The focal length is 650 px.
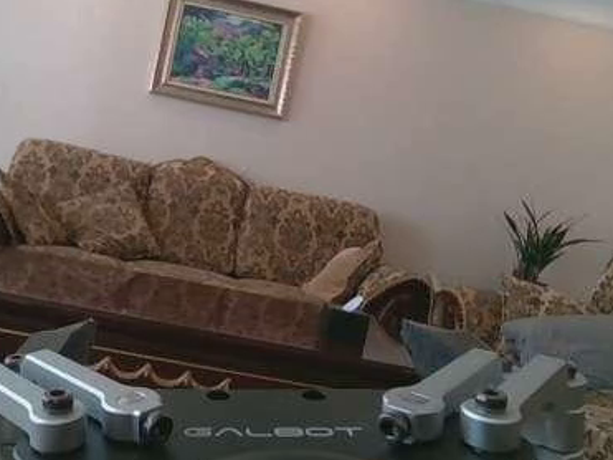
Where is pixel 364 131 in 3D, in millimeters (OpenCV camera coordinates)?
(340, -594, 3933)

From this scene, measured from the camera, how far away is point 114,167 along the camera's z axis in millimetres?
3401

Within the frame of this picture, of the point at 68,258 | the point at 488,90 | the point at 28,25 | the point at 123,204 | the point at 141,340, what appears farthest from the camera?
the point at 488,90

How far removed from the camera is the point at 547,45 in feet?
13.491

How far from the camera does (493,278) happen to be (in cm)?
405.3

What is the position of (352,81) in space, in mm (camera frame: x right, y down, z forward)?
(273, -890, 3900)

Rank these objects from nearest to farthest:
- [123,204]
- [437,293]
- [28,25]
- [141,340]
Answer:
[141,340], [437,293], [123,204], [28,25]

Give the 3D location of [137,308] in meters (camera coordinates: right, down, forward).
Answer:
(-0.475, 0.222, 1.798)

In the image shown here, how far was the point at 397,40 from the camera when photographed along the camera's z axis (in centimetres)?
393.2

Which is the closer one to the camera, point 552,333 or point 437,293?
point 552,333

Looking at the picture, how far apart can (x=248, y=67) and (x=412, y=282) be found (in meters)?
1.636

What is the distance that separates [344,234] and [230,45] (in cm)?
129.3

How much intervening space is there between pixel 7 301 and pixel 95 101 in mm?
2266

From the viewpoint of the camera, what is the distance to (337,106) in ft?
12.776

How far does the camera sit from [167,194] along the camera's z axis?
346.2 centimetres

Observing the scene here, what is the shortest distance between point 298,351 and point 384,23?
2.699m

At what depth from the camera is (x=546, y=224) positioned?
13.722ft

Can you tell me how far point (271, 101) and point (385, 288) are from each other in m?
1.407

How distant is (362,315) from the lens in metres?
2.018

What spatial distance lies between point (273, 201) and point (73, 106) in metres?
1.299

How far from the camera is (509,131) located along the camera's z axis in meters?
4.098

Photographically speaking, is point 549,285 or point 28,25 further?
point 549,285

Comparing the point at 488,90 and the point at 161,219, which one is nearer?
the point at 161,219
